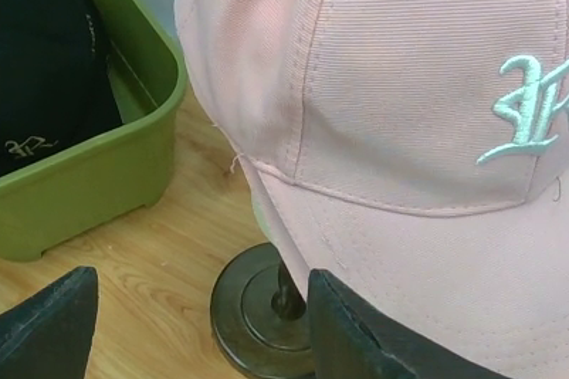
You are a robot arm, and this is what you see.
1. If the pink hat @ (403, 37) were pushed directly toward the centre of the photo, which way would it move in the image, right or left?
left
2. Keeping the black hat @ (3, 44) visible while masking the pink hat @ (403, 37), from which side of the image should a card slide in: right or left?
right
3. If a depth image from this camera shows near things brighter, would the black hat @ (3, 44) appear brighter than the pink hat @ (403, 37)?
no
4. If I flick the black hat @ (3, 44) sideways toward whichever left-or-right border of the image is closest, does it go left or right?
left
